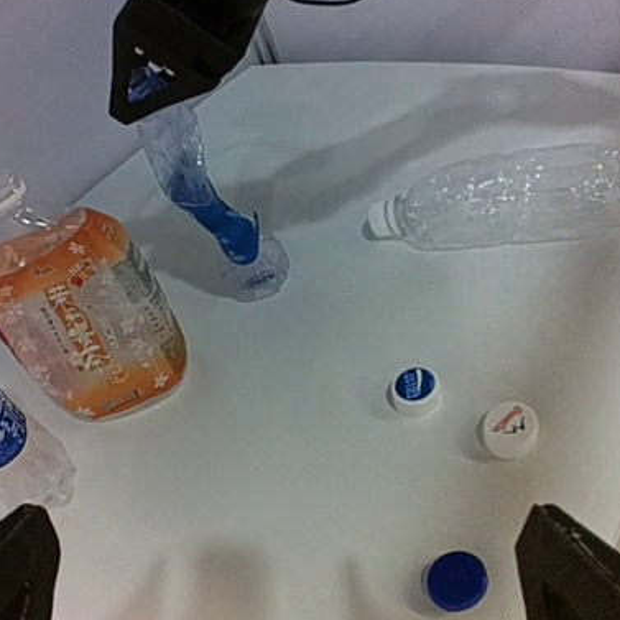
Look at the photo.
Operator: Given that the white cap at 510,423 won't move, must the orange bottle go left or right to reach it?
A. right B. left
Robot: A. right
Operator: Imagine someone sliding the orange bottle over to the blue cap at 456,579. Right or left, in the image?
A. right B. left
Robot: A. right
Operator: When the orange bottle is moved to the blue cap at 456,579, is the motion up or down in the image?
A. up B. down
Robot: B. down
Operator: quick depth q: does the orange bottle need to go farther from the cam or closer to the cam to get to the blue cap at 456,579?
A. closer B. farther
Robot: A. closer
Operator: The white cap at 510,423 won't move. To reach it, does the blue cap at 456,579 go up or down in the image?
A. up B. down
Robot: A. up
